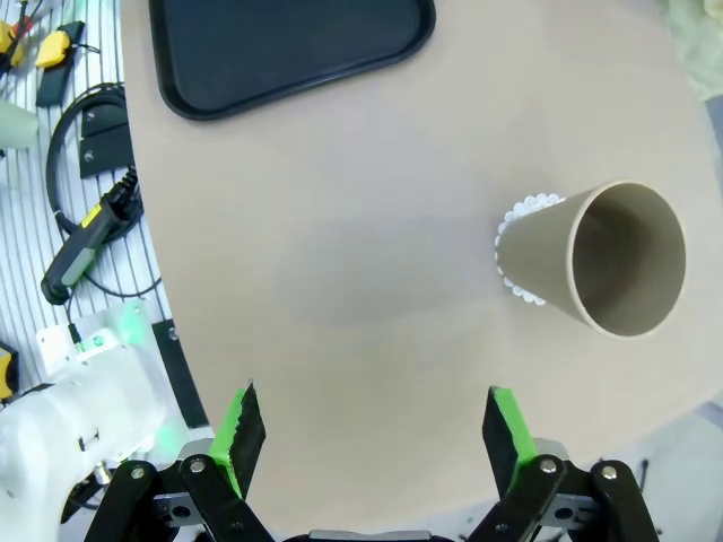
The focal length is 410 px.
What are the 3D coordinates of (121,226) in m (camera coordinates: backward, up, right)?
(-0.472, 0.073, -0.320)

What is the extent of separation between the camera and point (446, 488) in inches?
14.52

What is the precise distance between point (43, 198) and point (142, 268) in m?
0.234

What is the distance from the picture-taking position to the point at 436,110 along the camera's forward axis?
331 mm

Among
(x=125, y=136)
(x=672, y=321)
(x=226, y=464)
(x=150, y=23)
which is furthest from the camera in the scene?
(x=125, y=136)

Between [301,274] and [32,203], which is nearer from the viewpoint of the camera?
[301,274]

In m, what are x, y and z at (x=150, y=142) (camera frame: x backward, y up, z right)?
(-0.340, 0.133, -0.204)

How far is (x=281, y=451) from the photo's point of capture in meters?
0.369

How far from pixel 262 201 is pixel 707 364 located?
0.514m

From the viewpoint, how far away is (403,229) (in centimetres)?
34.3

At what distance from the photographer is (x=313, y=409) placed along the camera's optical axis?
363 millimetres

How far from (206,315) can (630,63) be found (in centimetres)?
49.6

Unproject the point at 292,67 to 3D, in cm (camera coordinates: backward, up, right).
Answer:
(-32.7, 19.1, -6.4)

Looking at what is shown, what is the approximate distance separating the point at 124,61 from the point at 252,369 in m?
0.344

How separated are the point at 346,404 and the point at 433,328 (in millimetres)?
105

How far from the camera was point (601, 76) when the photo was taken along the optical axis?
12.61 inches

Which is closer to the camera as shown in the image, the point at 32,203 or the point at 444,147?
the point at 444,147

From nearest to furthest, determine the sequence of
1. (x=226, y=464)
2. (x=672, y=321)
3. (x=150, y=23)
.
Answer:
1. (x=226, y=464)
2. (x=150, y=23)
3. (x=672, y=321)

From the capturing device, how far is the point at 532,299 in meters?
0.342

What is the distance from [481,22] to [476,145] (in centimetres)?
12.7

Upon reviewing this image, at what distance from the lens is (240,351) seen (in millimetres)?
358

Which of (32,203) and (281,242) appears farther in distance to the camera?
(32,203)

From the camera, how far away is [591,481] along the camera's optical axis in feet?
0.272
